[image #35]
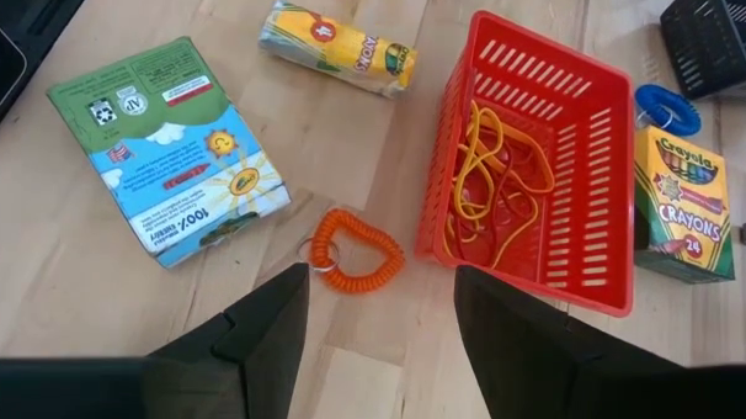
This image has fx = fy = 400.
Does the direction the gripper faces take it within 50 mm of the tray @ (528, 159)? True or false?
false

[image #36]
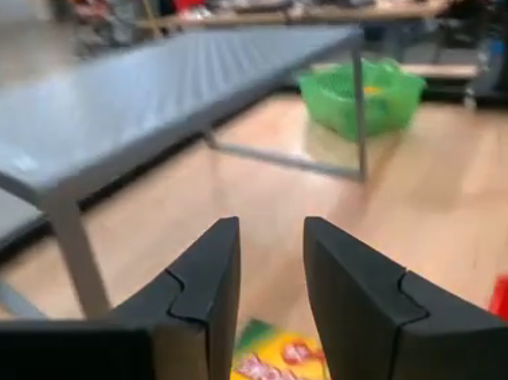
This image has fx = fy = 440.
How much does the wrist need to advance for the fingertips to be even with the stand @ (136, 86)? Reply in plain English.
231 mm ahead.

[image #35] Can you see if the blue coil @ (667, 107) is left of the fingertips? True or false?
false

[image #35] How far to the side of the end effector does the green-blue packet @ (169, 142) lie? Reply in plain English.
About 100 mm left.

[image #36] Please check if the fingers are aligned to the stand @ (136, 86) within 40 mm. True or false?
false

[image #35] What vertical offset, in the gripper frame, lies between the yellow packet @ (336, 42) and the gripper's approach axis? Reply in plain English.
Go 66 mm up.

